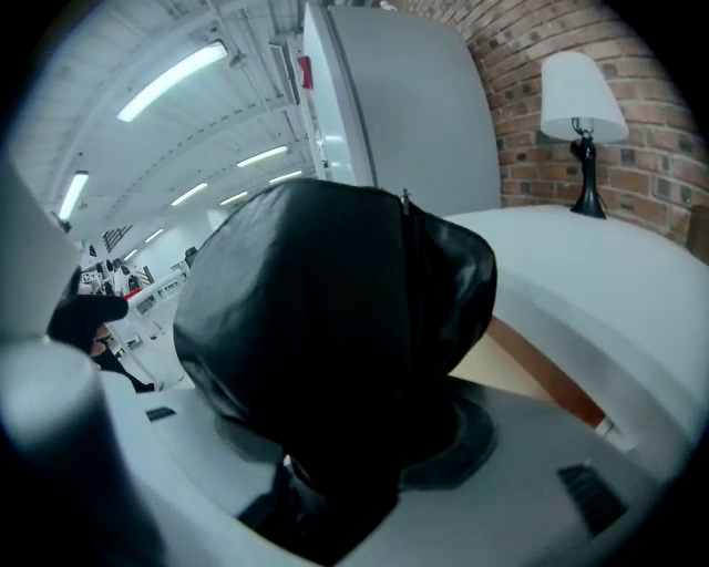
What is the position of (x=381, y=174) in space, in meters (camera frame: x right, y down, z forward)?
(0.058, -0.275, 0.367)

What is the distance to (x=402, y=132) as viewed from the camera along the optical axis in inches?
12.95

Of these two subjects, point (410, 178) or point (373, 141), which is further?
point (410, 178)

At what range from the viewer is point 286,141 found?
3.20 metres

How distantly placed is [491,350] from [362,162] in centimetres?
48.7

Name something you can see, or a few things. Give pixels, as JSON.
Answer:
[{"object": "umbrella", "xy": [332, 322]}]

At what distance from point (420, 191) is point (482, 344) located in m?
0.40

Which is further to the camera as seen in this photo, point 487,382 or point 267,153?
point 267,153

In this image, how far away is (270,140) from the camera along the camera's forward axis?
286.3 cm

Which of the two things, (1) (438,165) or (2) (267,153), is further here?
(2) (267,153)

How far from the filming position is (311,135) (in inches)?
27.03

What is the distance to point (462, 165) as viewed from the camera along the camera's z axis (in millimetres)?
390

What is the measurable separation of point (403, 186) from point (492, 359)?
1.429ft

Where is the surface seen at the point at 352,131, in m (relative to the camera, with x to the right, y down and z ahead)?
(-0.012, -0.363, 0.311)

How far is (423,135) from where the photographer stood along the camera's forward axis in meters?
0.34

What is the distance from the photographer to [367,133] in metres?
0.32

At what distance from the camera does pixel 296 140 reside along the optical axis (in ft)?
10.96

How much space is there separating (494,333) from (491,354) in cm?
4.1
